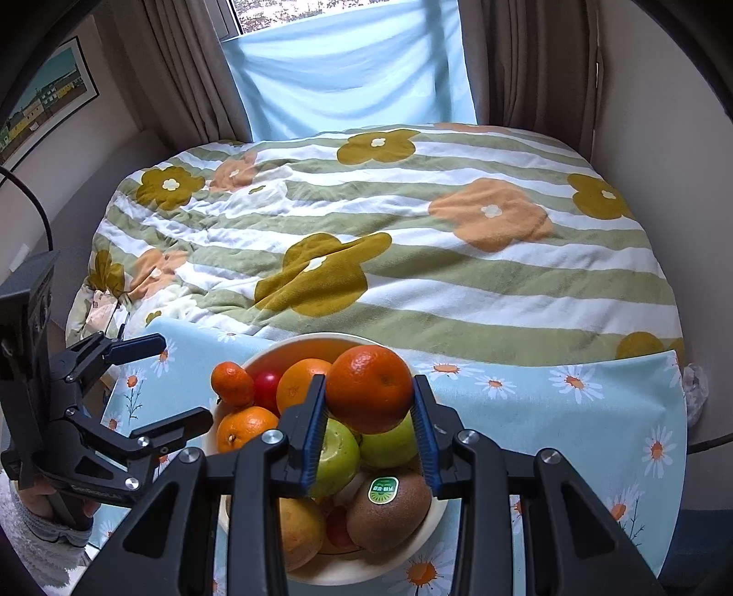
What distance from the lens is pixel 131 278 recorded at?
69.6 cm

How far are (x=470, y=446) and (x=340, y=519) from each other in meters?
0.141

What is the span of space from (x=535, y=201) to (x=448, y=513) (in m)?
0.685

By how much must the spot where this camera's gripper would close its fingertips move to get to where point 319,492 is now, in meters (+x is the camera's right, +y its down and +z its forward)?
(-0.030, 0.070, 0.011)

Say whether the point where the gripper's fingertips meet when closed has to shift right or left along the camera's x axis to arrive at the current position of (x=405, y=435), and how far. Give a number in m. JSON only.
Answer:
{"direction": "right", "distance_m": 0.022}

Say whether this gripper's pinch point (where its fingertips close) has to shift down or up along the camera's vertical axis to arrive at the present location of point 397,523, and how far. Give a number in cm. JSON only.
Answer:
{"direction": "down", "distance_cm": 8.9}

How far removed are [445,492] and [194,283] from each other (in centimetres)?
79.0

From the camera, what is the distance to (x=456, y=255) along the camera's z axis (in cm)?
51.3

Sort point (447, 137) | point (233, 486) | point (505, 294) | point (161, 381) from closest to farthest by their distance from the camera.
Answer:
point (233, 486)
point (161, 381)
point (505, 294)
point (447, 137)

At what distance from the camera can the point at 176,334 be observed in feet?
1.031

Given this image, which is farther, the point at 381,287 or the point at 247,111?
the point at 247,111

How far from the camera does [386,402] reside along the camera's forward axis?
0.330ft

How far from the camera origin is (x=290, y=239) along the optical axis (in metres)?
0.658

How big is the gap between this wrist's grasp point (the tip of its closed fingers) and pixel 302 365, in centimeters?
8.9

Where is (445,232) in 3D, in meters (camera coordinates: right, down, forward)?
(0.160, -0.166, 0.549)

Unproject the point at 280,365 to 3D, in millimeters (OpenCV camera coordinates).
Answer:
(-76, 45, 234)

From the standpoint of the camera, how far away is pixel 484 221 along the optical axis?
0.555m

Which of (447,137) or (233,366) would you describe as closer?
(233,366)

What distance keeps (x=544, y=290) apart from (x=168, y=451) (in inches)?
22.09

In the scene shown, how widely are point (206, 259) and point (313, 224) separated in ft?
1.101

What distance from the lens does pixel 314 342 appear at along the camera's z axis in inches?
9.05

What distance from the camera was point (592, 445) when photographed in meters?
0.161

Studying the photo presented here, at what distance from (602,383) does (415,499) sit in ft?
0.698

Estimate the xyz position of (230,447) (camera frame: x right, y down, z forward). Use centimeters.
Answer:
(-9.9, 9.7, 16.9)

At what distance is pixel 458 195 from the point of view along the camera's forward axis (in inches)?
24.60

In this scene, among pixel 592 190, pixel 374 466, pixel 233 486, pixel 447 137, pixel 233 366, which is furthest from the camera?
pixel 447 137

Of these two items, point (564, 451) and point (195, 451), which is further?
point (564, 451)
